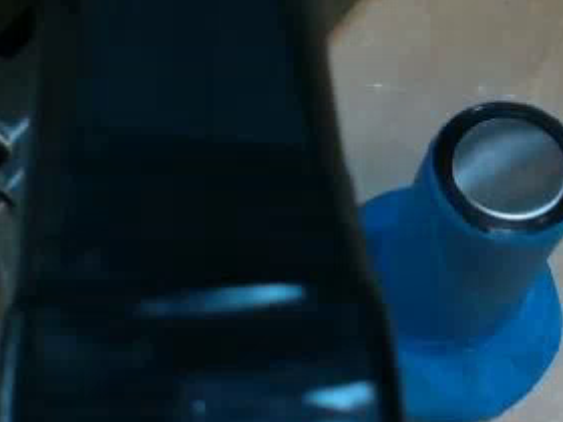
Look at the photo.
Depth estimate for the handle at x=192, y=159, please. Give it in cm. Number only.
9.0

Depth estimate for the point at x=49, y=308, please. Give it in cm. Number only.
8.2

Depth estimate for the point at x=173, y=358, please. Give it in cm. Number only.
8.1

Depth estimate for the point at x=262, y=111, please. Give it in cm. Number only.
9.3

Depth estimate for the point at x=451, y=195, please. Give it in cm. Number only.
19.6

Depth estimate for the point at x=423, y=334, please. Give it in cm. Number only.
23.4

